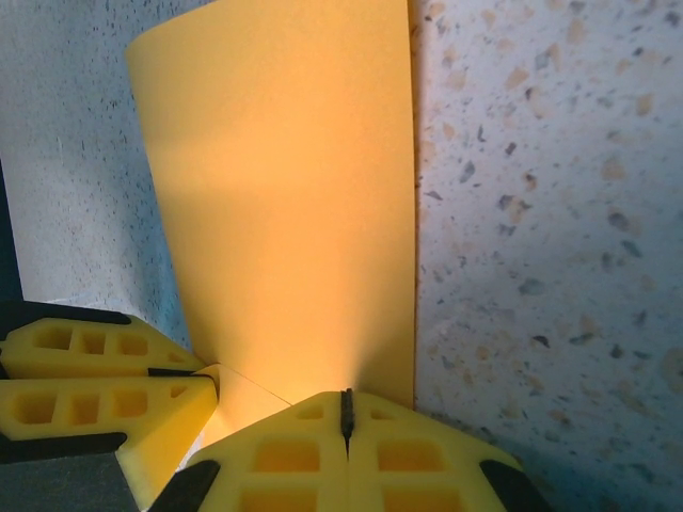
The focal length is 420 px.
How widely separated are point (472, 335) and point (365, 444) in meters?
0.03

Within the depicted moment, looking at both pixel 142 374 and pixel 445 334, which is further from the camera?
pixel 142 374

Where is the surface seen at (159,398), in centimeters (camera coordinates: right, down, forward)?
(-5.6, 4.2, 12.8)

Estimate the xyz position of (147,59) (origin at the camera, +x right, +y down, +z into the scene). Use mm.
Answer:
(-61, -63, 130)

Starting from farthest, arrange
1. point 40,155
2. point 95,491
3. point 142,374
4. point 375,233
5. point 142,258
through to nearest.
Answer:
point 40,155 > point 142,258 > point 142,374 > point 95,491 > point 375,233

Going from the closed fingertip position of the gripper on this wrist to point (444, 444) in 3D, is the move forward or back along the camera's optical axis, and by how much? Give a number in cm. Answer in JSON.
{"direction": "back", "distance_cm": 2.5}

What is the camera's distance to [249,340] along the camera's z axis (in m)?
0.12

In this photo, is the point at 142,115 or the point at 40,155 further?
the point at 40,155

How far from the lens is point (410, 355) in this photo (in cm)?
8.2

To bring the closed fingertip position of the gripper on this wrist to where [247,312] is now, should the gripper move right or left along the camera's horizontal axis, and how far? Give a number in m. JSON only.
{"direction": "left", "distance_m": 0.029}

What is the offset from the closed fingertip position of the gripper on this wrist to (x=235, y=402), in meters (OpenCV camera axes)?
(-0.038, 0.013, 0.047)

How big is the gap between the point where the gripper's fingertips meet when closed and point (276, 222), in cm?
4.8

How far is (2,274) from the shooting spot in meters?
0.55

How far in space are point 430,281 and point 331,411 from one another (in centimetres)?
3.1

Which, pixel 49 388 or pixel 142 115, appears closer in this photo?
pixel 49 388

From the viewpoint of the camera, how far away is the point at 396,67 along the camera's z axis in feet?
0.24

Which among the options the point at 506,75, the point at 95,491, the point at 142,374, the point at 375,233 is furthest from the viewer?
the point at 142,374

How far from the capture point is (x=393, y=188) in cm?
7.8

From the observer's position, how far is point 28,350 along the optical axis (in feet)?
0.40

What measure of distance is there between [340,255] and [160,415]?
79 mm

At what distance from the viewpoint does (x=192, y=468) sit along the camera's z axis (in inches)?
2.40

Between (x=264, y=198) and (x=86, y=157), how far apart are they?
0.18 metres

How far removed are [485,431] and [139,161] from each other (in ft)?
0.54

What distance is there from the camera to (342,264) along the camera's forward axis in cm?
9.1

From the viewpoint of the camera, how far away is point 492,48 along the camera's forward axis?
6.2 cm

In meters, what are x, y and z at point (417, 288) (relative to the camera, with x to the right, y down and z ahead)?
(0.014, 0.005, 0.078)

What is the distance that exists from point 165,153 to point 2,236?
0.55 metres
